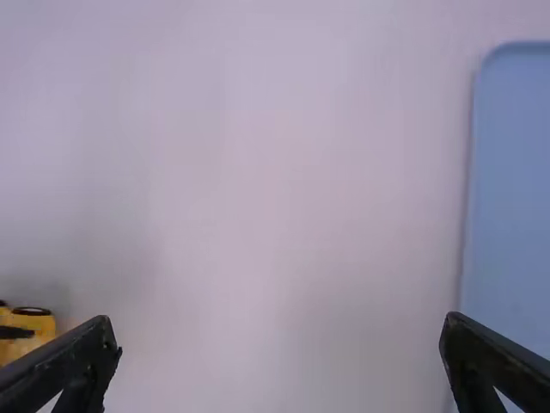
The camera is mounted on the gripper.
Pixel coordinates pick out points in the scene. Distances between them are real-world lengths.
What's the distance between the point at (410, 200) and the point at (210, 248)? Reply in plain English. The Euclidean distance from the point at (410, 200) to the point at (210, 248) measures 17.1 centimetres.
What's the distance between the point at (326, 192) and the point at (97, 268)? Reply in plain English. The Euclidean distance from the point at (326, 192) to the point at (97, 268) measures 21.5 centimetres.
What's the distance between the point at (359, 395) and the point at (450, 354)? Reply in plain English. The Euclidean distance from the point at (359, 395) to the point at (450, 354) measures 18.6 centimetres.
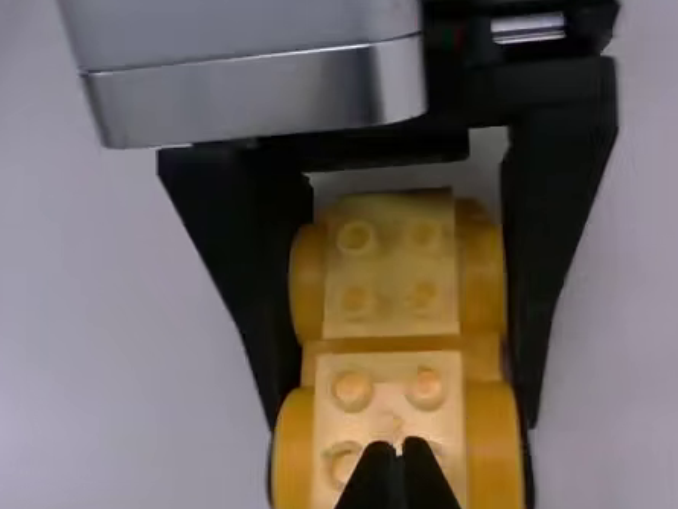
What's the distance between the point at (17, 186) and the point at (9, 151)? Reply in plain English. The Euclidean distance from the point at (17, 186) to the point at (9, 151) measures 2.0 centimetres.
What's the distance between the point at (576, 75) and the point at (613, 441)? Reply in plain English. The Euclidean distance from the point at (576, 75) to the point at (613, 441) measures 9.6 centimetres.
What's the distance between the point at (31, 9) and the point at (159, 337)? Reply in plain English. The Euclidean distance from the point at (31, 9) to the point at (159, 337) measures 19.0 centimetres.
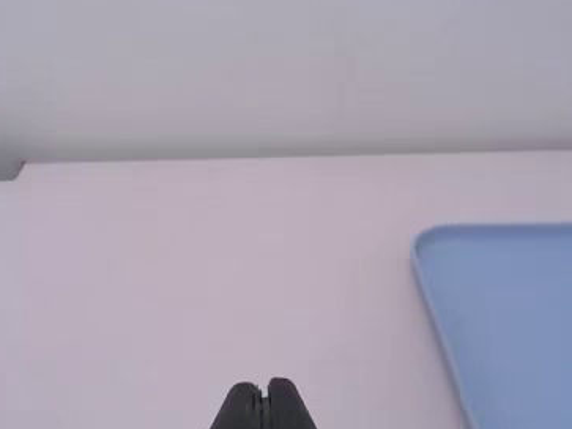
What's the distance between the point at (213, 79) and the point at (178, 117)? Reply in plain English. The Euclidean distance from the point at (213, 79) to the point at (178, 117) measures 5.1 centimetres.
What's the distance between the point at (383, 256) and the point at (0, 406)? Reply in plain English. The Euclidean distance from the point at (383, 256) to the point at (0, 406) measures 26.3 centimetres.
What's the distance between the point at (65, 283) and the point at (531, 418)? Reply in plain English. The Euclidean distance from the point at (65, 283) to the point at (531, 418) measures 29.9 centimetres.
